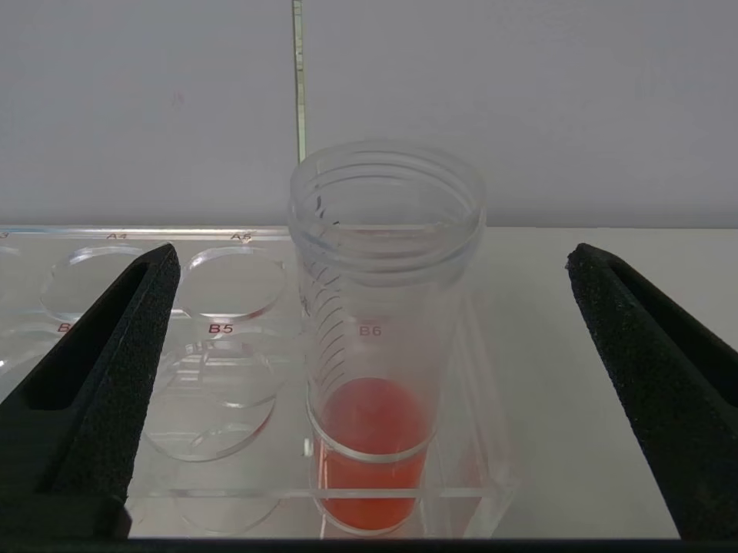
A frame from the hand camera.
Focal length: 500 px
Prompt: How much farther from the camera is the surface at (670, 118) than the surface at (492, 467) in inches? Roughly is fine.
Response: Something like 3 in.

Prompt: Depth to the surface at (661, 71), please. Give it in inches. Roughly is fine.
Response: Estimated at 10 in.

Prompt: Straight-line distance, the surface at (441, 45) to the surface at (471, 306) in inches? Roughly is fine.
Response: Estimated: 5 in.

